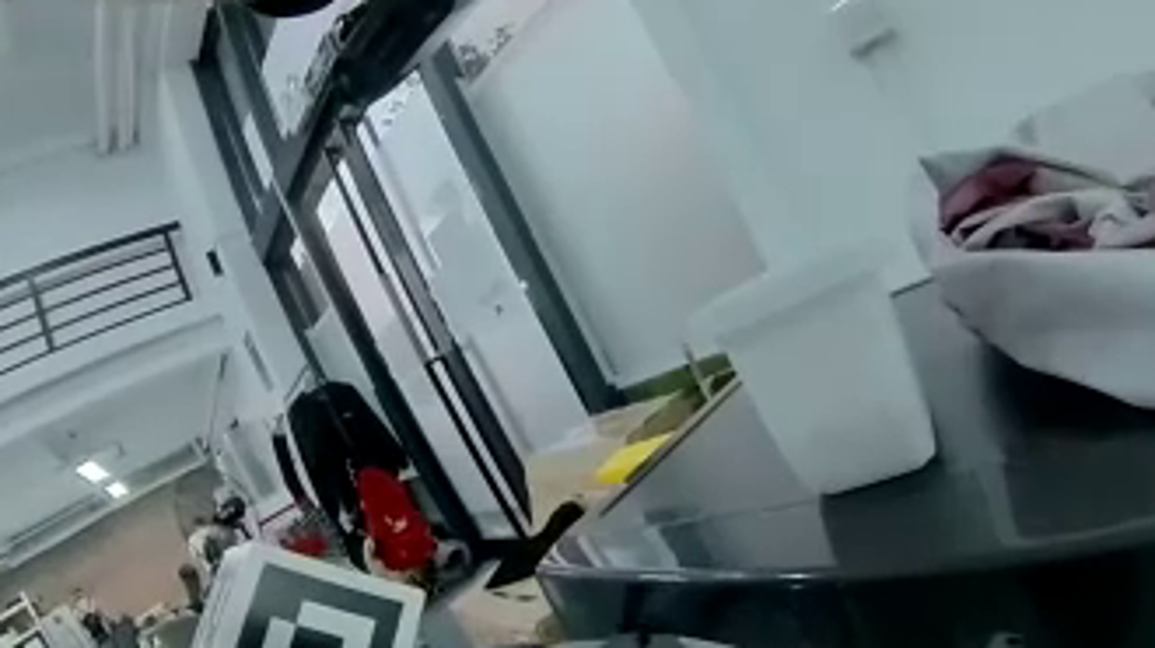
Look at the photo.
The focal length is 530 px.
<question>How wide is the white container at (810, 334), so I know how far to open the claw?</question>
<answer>58 millimeters</answer>
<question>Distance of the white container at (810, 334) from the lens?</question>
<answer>174 millimeters</answer>
